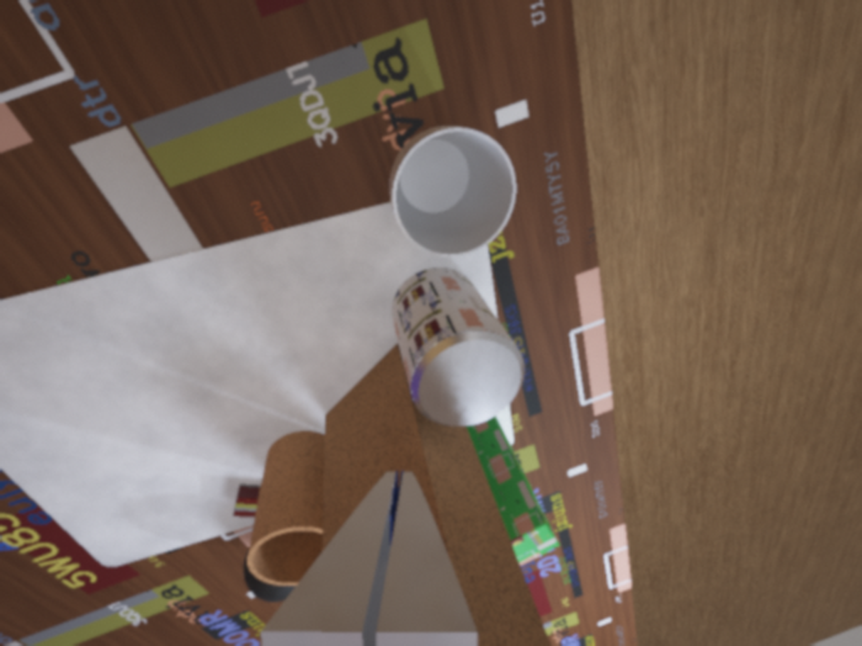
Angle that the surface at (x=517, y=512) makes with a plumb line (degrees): 0
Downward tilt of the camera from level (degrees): 59
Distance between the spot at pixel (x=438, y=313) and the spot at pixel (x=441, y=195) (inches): 4
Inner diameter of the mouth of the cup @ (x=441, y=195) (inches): 3
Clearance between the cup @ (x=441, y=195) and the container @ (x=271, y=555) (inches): 8
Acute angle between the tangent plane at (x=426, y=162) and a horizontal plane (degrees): 0
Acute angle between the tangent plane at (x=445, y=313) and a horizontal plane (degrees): 90
